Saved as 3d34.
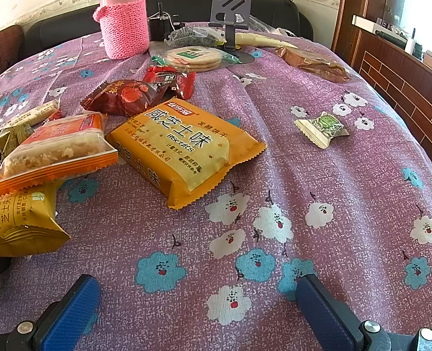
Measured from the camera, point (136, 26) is 27 cm away.
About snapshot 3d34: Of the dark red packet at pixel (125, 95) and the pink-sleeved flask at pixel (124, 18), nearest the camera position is the dark red packet.
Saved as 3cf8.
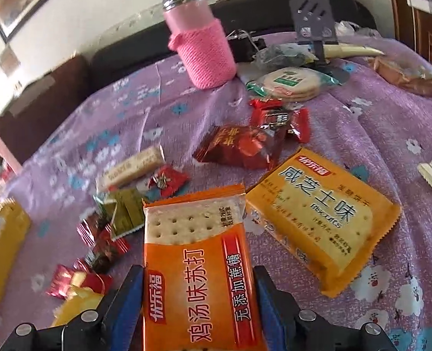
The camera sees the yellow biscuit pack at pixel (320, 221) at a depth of 11 cm.
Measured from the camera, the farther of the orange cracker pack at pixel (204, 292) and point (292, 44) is point (292, 44).
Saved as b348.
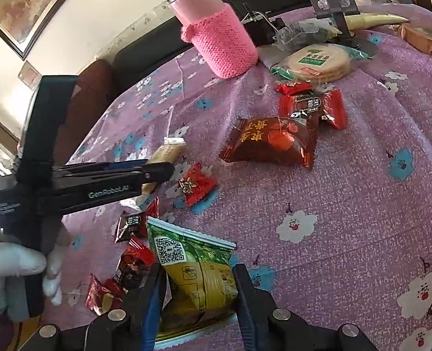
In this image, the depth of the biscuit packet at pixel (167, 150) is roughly 22 cm.
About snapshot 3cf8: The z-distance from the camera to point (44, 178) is 29 cm.
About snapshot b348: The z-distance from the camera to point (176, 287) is 9 cm.
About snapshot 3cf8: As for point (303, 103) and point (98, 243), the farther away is point (303, 103).
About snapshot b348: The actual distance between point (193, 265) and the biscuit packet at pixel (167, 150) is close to 14 cm.
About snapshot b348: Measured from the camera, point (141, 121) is 35 cm away.
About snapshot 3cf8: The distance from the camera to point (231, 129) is 18 cm.
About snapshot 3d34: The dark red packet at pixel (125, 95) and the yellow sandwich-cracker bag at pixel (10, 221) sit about 13 cm from each other.
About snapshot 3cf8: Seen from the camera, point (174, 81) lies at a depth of 38 cm.
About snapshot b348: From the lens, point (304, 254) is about 11 cm away.
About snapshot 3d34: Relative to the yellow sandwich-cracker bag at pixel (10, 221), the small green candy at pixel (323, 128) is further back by 9 cm.
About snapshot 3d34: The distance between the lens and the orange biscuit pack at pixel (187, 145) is 13 cm.
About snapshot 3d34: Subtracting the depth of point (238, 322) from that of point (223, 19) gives 18 cm.
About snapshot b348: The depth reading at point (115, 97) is 141 cm.
